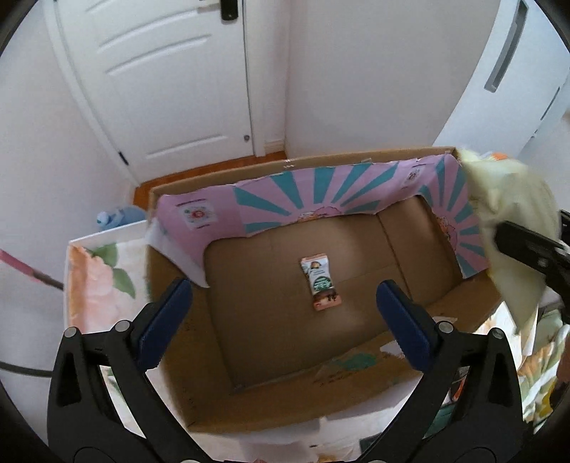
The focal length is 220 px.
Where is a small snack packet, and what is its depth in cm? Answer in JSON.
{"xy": [321, 282], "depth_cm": 20.6}
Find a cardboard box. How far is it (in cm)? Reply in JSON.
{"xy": [357, 385], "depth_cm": 9.9}
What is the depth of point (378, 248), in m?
0.23
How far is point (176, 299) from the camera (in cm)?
8.6
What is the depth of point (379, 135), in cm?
40.2
